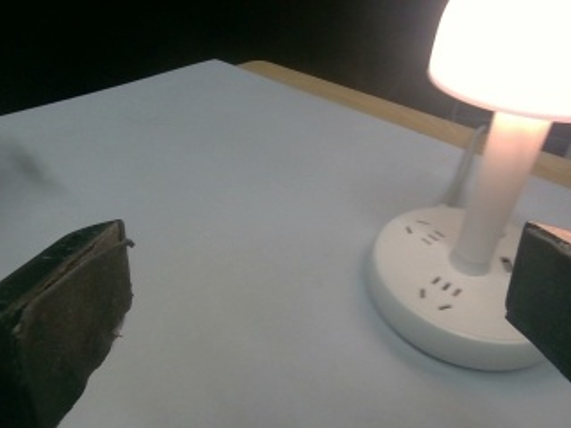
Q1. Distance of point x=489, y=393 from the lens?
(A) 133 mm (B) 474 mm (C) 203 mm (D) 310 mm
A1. (C)

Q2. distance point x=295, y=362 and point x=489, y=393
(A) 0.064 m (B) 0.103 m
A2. (B)

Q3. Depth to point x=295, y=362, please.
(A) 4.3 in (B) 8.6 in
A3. (B)

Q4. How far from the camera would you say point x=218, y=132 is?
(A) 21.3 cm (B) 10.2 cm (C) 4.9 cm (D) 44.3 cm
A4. (D)

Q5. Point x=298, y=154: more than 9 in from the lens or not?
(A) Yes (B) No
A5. (A)

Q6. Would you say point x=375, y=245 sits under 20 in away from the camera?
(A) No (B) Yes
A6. (B)

